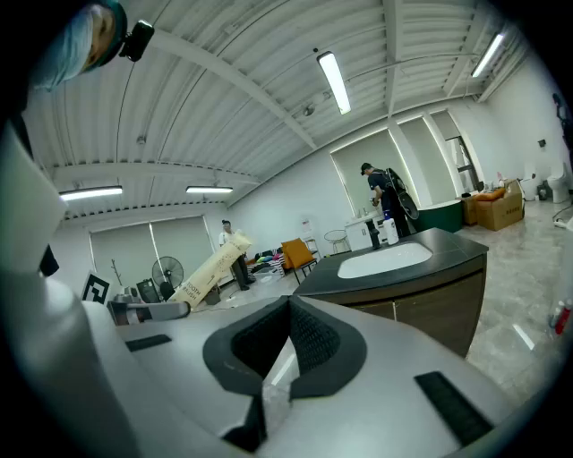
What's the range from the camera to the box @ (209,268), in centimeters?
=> 23.7
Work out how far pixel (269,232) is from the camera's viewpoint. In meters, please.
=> 4.214
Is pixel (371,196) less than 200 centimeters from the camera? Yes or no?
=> No
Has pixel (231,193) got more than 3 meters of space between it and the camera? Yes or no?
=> Yes
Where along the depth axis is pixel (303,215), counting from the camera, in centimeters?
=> 362.5
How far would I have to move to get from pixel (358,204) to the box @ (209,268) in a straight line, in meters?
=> 3.322
